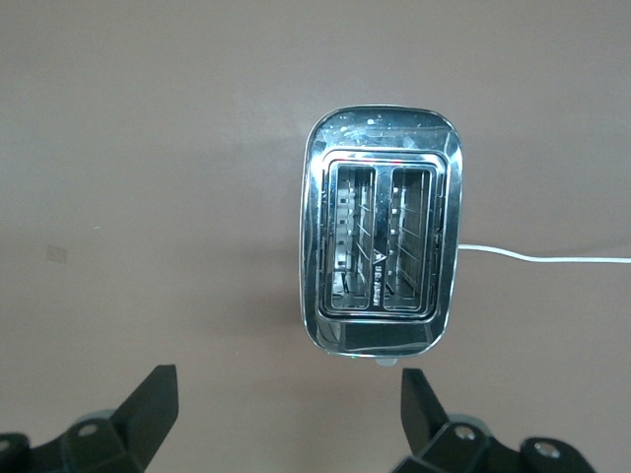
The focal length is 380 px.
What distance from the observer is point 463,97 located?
20.77 inches

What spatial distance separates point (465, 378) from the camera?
1.921ft

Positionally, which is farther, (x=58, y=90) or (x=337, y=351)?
(x=58, y=90)

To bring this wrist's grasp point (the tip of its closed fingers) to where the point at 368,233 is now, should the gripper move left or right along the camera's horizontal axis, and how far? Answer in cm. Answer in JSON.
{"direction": "right", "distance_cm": 6.2}

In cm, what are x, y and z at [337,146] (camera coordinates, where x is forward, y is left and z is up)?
(35.7, -1.8, 8.6)

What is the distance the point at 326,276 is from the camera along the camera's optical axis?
376 millimetres

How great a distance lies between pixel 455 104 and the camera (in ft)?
1.735

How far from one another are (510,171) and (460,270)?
15.7 centimetres

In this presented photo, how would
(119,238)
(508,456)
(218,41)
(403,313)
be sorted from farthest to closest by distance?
(119,238)
(218,41)
(403,313)
(508,456)

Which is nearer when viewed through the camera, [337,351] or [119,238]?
[337,351]

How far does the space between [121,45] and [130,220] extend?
0.240 meters

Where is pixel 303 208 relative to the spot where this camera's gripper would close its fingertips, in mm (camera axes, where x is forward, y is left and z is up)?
(207, 4, 88)

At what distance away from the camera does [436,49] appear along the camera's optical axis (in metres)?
0.519

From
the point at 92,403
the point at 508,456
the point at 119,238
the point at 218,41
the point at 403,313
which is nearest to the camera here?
the point at 508,456

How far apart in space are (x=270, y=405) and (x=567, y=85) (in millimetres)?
637

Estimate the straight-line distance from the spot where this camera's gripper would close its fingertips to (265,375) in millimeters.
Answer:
453

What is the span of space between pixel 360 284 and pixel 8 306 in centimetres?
53.2

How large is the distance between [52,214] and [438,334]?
549 mm

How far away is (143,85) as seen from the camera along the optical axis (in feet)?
1.723

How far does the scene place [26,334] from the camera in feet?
1.881

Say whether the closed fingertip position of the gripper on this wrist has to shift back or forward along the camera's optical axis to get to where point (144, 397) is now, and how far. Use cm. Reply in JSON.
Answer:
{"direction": "back", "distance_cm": 4.0}

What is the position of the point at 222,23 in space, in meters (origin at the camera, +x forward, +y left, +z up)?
(0.514, 0.130, 0.292)

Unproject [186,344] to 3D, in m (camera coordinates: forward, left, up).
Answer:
(0.577, 0.199, -0.162)

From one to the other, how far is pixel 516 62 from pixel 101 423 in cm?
60.7

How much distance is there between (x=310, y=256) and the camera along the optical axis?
37.3 centimetres

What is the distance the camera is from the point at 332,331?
383 millimetres

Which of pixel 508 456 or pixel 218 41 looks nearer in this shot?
pixel 508 456
